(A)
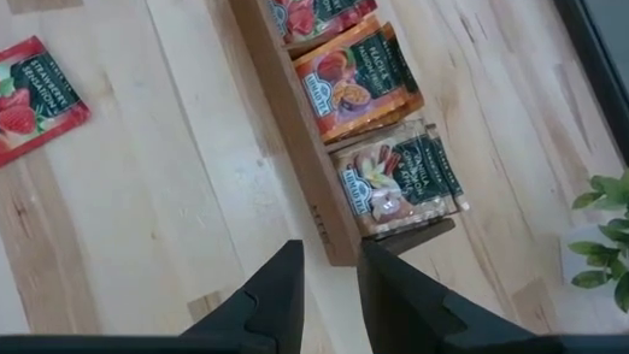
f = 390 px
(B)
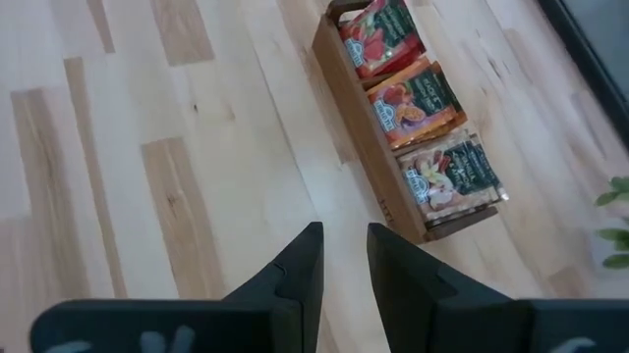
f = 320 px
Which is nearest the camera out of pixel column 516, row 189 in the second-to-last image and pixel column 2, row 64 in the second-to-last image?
Looking at pixel column 516, row 189 in the second-to-last image and pixel column 2, row 64 in the second-to-last image, what sits nearer the lens is pixel column 2, row 64 in the second-to-last image.
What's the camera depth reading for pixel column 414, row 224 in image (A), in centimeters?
The photo places pixel column 414, row 224 in image (A) at a depth of 27.2 cm.
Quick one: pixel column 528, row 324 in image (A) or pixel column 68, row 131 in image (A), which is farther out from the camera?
Comparing pixel column 528, row 324 in image (A) and pixel column 68, row 131 in image (A), the more distant object is pixel column 528, row 324 in image (A).
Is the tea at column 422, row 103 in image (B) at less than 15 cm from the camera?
No.
